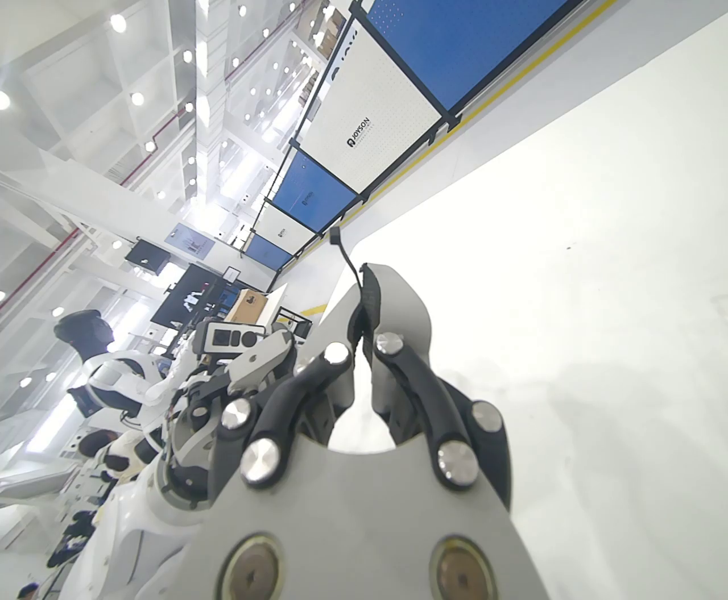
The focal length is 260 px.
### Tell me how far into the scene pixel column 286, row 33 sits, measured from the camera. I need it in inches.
Approximately 185.0 inches.

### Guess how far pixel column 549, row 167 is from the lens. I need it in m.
Approximately 0.312 metres.

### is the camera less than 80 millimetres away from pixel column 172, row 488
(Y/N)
N.

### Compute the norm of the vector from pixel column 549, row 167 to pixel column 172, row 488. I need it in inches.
Approximately 19.7 inches.

